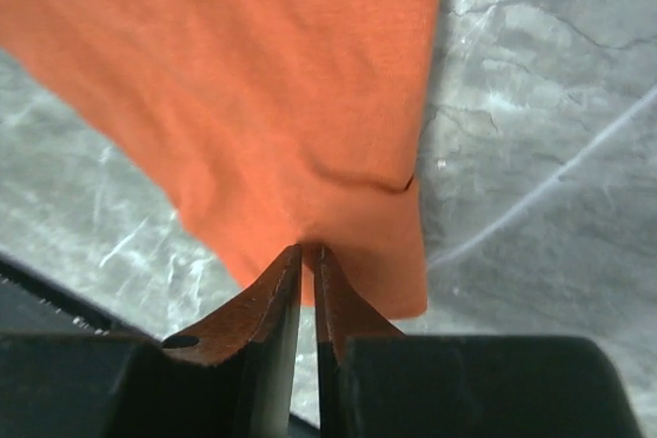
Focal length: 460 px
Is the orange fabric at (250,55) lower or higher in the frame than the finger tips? Higher.
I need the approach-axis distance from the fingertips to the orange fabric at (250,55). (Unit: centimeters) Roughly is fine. Roughly 4 cm.
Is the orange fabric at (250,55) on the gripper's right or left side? Left.
